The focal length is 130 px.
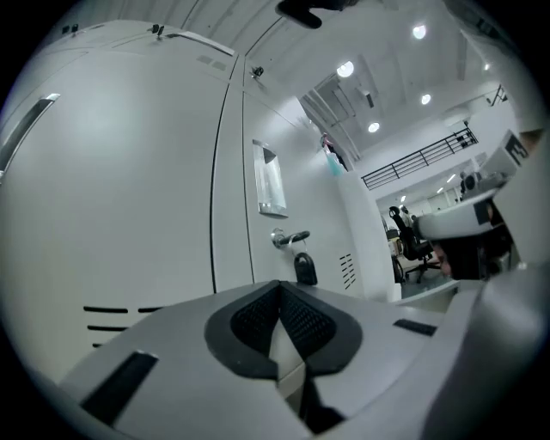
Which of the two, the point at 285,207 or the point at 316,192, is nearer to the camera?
the point at 285,207

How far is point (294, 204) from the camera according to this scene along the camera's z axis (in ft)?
0.533

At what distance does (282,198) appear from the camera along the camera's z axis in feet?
0.492

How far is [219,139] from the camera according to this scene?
116mm

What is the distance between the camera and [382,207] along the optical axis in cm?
457.9

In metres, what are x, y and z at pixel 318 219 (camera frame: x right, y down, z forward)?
(0.064, 0.001, 0.191)

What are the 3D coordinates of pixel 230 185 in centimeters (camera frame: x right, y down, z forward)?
(-4.1, -3.0, 11.0)

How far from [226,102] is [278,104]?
0.201 metres

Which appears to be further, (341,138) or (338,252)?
(341,138)

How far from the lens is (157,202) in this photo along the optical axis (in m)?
0.065

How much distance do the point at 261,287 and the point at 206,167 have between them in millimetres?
109

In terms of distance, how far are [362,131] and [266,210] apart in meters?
6.290

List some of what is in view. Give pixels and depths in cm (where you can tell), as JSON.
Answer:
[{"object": "handle", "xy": [271, 182], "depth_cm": 14.7}, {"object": "black padlock", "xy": [305, 269]}, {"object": "end locker door", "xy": [305, 193], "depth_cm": 19.0}]

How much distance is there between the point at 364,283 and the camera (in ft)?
0.888

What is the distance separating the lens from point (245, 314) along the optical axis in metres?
0.068

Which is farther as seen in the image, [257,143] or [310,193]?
[310,193]

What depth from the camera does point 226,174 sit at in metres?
0.110

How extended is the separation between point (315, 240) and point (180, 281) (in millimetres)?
155
